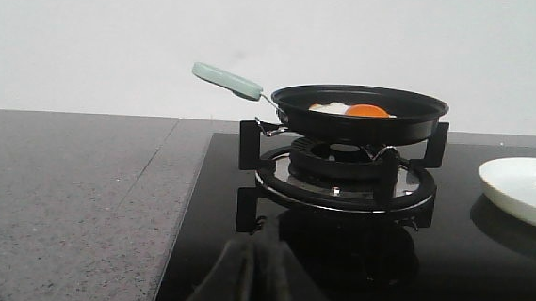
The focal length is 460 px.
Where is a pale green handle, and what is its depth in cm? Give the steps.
Pixel: (227, 80)
Edge pixels: (193, 65), (261, 96)
Size in the image = sqrt((261 - 193)^2 + (96 - 65)^2) = 75 px
Physical size: about 6.5 cm
Distance = focal length * physical size / size in the image = 460 * 6.5 / 75 = 39.9 cm
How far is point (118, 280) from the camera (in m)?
0.294
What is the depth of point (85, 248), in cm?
33.0
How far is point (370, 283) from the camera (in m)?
0.300
